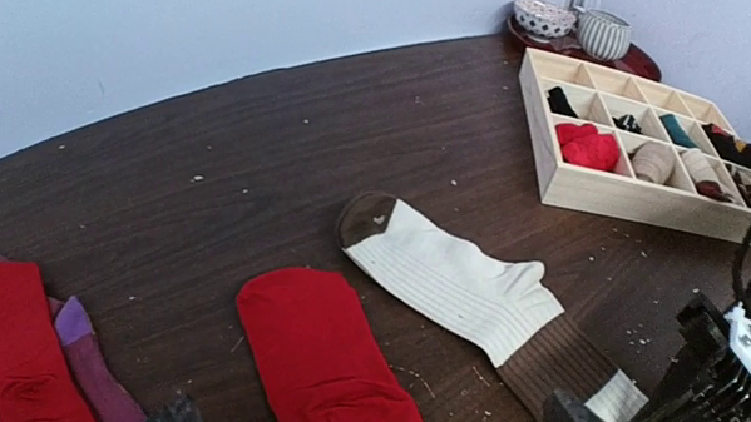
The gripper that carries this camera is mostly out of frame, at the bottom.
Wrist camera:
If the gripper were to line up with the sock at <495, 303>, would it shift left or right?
right
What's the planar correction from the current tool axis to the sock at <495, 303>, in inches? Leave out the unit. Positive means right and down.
3.6, 4.3
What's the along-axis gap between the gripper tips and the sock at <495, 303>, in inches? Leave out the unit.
7.2
